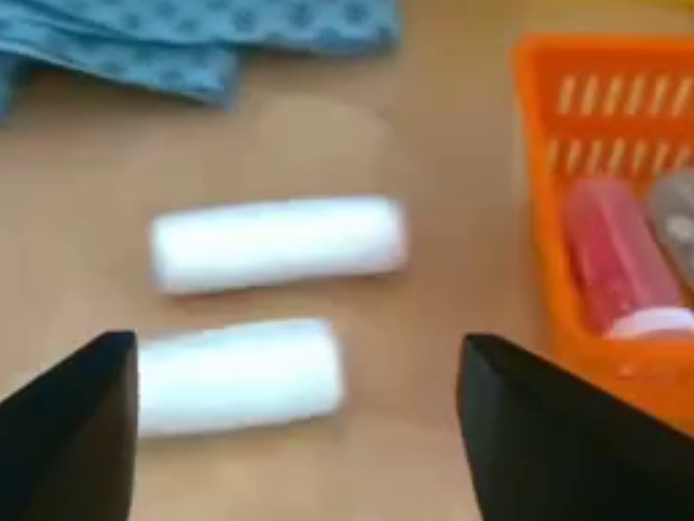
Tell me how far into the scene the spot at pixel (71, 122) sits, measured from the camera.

~13.8 inches

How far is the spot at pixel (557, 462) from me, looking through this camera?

~3.4 inches

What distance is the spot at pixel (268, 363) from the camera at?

~10.2 inches

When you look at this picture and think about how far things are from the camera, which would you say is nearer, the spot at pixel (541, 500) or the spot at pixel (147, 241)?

The spot at pixel (541, 500)

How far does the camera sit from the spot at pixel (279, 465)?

~10.8 inches

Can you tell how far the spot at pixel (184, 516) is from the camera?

~10.3 inches

